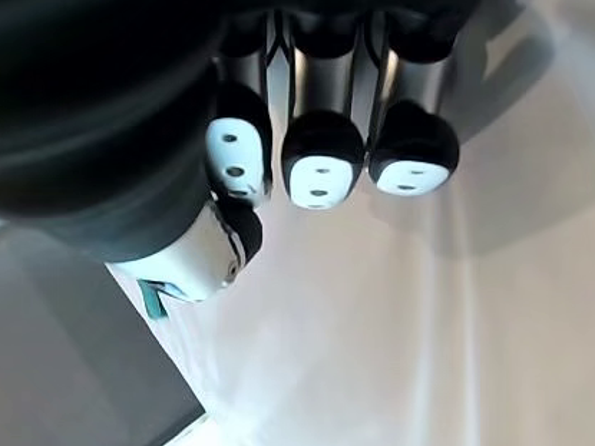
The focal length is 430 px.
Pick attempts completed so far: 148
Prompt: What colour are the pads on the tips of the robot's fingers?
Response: The fingertip pads are white.

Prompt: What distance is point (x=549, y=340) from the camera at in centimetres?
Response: roughly 15.4 centimetres

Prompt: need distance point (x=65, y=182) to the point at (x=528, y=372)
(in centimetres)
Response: roughly 17.3 centimetres

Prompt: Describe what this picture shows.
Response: A dark robotic hand with several fingers reaches in from the top over a pale, smooth surface, with a grey area at the lower left.

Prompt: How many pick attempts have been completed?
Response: 148 pick attempts

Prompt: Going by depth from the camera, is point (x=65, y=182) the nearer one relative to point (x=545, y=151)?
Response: yes

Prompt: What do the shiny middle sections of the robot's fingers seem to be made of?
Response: Silvery metal

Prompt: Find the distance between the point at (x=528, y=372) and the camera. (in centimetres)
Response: roughly 16.6 centimetres

